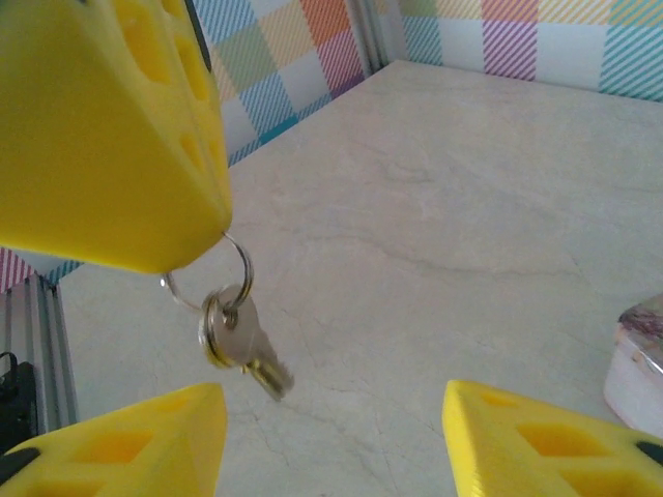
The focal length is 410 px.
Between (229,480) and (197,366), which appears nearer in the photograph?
(229,480)

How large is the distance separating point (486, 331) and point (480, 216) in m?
0.14

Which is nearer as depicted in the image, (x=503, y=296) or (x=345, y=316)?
(x=503, y=296)

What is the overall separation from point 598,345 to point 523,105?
36.2 cm

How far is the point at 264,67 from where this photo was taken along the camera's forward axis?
713 millimetres

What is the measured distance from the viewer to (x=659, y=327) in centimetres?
21.4

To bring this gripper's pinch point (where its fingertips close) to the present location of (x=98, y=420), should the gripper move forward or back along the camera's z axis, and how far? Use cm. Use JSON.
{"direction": "back", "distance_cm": 2.1}

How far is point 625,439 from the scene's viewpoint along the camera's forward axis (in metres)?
0.06

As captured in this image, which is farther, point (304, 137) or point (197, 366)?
point (304, 137)

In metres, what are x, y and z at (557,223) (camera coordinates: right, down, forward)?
(0.222, -0.026, 0.388)

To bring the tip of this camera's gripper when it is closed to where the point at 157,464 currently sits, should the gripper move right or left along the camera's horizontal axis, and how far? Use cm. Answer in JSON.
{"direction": "left", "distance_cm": 2.7}

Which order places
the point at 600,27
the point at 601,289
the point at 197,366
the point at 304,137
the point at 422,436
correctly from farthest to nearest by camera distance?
the point at 304,137 > the point at 600,27 > the point at 197,366 > the point at 601,289 > the point at 422,436

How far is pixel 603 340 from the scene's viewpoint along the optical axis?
30.1cm

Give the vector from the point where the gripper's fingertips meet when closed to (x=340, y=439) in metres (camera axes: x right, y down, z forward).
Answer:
(0.009, 0.112, 0.220)

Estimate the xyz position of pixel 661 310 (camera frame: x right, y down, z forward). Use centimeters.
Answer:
(18.2, 3.3, 21.9)

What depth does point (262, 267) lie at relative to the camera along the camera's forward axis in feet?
1.58

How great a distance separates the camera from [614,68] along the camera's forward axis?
480 mm

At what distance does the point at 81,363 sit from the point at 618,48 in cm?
72.0

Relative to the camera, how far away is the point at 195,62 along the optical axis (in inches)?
2.92

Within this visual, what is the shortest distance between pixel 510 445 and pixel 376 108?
66.0 centimetres

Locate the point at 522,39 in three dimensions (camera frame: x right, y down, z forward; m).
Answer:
(0.269, -0.288, 0.553)

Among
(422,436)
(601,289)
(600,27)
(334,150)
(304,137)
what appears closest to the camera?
(422,436)

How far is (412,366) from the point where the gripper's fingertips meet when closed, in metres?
0.26

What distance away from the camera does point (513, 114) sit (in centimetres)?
53.2

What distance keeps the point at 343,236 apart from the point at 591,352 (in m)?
0.27

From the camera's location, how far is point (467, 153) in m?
0.51

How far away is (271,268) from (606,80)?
18.48 inches
